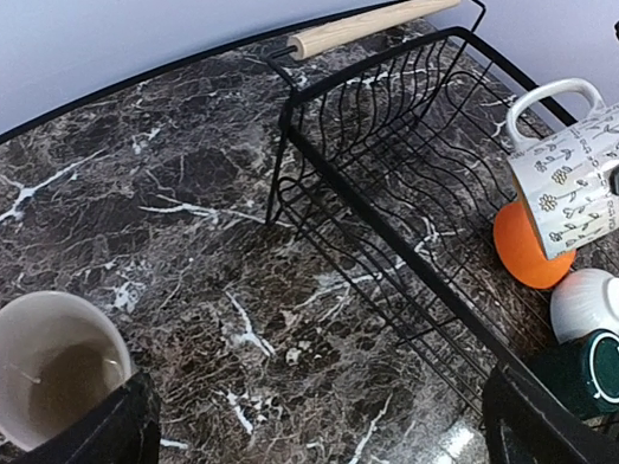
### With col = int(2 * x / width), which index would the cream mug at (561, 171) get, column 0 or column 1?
column 1

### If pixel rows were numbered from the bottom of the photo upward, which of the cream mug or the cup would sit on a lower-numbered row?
the cup

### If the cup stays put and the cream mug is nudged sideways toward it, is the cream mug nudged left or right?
left

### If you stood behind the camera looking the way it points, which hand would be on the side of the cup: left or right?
left

